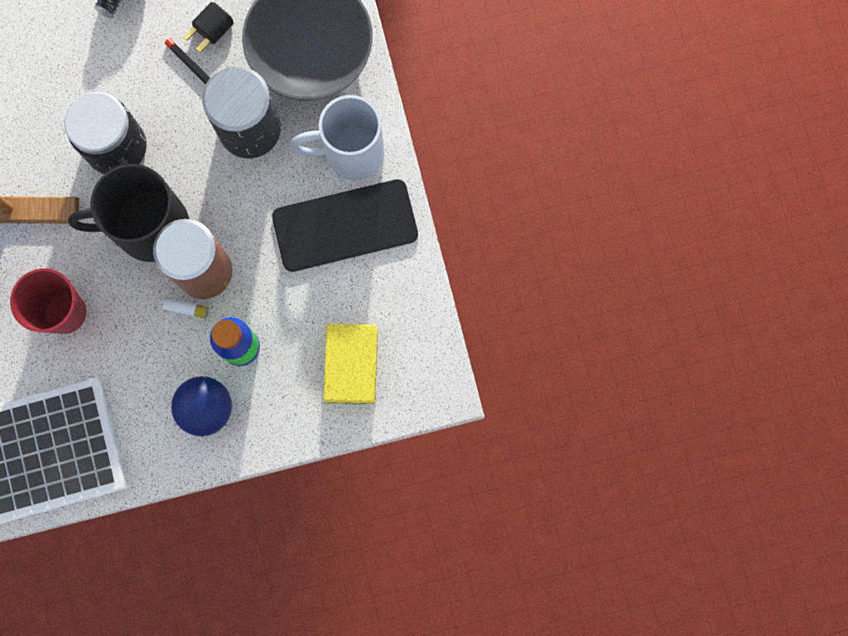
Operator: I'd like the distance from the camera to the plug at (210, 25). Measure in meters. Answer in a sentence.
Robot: The camera is separated from the plug at (210, 25) by 1.42 m.
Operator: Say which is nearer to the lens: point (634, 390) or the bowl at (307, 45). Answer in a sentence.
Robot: Weighing point (634, 390) against the bowl at (307, 45) for camera distance, the nearer is the bowl at (307, 45).
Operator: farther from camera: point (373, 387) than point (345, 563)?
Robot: No
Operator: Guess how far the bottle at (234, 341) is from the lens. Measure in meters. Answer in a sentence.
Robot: In camera coordinates, the bottle at (234, 341) has a depth of 1.28 m.
